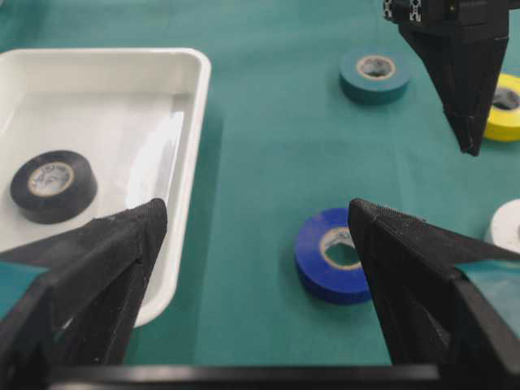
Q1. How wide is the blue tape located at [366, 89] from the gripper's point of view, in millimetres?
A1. Around 68 mm.

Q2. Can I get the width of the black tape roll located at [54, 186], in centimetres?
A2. Around 6.4 cm.

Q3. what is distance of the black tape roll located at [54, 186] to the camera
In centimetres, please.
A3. Around 44.0 cm.

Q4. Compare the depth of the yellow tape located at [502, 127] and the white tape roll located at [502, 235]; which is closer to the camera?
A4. The white tape roll.

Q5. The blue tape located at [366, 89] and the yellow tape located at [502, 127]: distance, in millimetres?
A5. Around 128 mm.

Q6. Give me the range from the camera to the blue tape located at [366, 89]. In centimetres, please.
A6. Around 50.2 cm.

